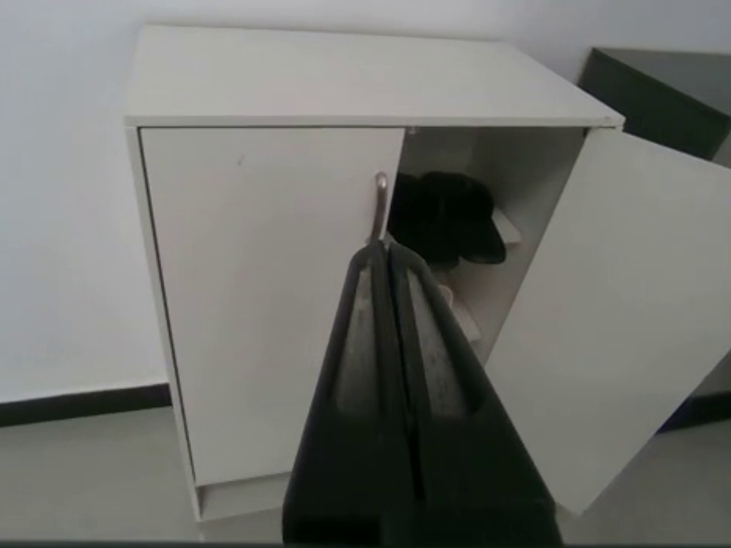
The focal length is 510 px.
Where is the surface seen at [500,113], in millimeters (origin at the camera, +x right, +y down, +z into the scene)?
(79, -94, 303)

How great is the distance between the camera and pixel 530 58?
0.412m

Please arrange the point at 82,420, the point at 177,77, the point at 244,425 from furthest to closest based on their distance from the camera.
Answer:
the point at 82,420 > the point at 244,425 > the point at 177,77

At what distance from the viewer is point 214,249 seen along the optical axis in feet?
0.910

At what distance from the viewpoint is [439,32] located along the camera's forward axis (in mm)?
413

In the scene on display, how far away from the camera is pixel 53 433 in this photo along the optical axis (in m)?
0.600

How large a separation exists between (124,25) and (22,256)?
215 mm

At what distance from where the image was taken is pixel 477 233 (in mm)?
446

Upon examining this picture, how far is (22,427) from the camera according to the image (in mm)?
596

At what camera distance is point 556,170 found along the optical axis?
413 millimetres

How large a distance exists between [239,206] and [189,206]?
2.6 cm

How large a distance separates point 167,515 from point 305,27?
53.3 centimetres

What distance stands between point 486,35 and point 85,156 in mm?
337

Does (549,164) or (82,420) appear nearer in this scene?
(549,164)

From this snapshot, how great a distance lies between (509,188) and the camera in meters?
0.468

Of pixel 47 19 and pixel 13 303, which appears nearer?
pixel 47 19

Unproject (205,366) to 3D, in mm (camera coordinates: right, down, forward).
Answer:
(-105, 60, 329)

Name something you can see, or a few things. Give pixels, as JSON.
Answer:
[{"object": "handle", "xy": [380, 205]}]
